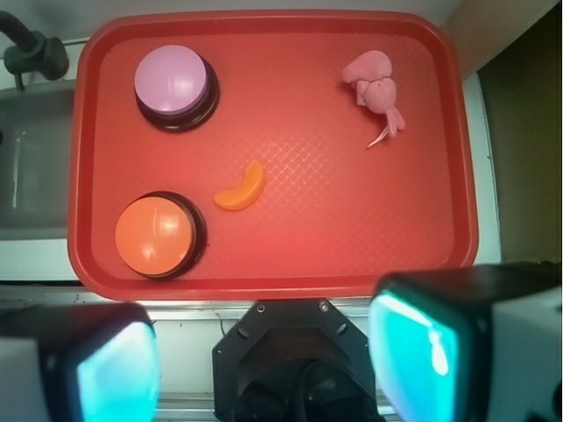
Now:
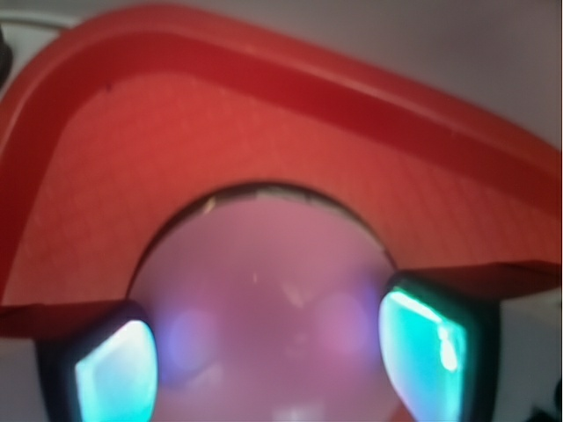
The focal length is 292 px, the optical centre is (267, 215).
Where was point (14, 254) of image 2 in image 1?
[95, 109]
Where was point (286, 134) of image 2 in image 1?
[169, 43]
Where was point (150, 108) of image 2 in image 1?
[125, 52]
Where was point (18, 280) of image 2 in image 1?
[98, 117]
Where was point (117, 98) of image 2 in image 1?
[114, 53]
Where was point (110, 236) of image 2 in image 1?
[125, 92]
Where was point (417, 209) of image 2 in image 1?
[218, 49]
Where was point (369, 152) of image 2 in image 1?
[197, 39]
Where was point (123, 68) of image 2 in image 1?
[113, 43]
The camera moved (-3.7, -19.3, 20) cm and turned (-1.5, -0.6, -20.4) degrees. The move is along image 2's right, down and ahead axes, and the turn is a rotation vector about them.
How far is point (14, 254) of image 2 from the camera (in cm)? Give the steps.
Match in image 1: (95, 109)
Lens distortion: too large to triangulate
Estimated depth ≈ 9.8 cm
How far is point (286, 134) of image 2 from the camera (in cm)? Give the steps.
Match in image 1: (169, 43)
Lens distortion: too large to triangulate
Estimated depth ≈ 10.5 cm
